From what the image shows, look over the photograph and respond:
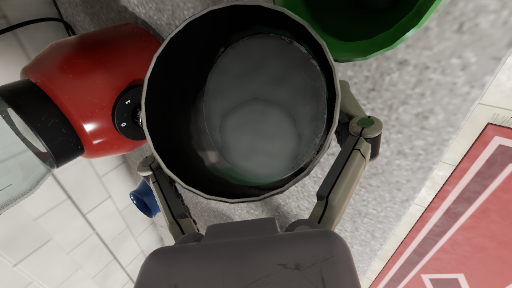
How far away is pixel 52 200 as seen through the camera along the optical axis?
53.7 centimetres

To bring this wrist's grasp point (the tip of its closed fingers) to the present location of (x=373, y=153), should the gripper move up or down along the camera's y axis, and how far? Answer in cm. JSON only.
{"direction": "down", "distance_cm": 1.9}

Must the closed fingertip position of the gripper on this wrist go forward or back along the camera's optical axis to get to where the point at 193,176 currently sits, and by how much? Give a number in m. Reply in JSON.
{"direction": "back", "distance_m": 0.029}

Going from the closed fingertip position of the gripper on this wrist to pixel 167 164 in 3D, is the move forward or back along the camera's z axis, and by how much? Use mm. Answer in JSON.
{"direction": "back", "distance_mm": 38}

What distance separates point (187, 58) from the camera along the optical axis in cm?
10.7

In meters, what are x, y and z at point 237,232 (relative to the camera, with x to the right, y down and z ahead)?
(-0.005, 0.024, 0.064)

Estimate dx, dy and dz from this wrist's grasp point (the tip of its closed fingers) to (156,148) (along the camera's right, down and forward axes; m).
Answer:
(-0.038, 0.017, -0.037)

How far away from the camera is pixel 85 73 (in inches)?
10.09

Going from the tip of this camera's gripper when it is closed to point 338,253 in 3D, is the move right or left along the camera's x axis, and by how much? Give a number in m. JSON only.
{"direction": "right", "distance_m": 0.019}

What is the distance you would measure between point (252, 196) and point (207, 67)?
0.245ft

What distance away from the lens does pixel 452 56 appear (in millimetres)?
177

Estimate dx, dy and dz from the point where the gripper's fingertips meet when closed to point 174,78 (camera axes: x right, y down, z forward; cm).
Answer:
(-3.6, -1.5, -2.2)

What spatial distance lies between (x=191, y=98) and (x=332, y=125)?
80 millimetres

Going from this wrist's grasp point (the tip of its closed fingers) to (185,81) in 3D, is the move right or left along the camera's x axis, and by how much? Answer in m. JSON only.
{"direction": "left", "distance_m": 0.034}

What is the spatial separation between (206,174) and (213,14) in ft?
0.22

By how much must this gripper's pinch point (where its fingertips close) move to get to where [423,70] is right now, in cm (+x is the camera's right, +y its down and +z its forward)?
(13.5, -4.4, 6.2)

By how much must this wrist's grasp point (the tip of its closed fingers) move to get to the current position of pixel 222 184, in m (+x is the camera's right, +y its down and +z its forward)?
(-0.015, 0.034, -0.019)

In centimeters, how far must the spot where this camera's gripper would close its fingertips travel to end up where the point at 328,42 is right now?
6.2

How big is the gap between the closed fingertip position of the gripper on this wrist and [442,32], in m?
0.16

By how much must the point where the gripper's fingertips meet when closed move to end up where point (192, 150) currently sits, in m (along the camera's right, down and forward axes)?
(-0.032, 0.018, -0.006)
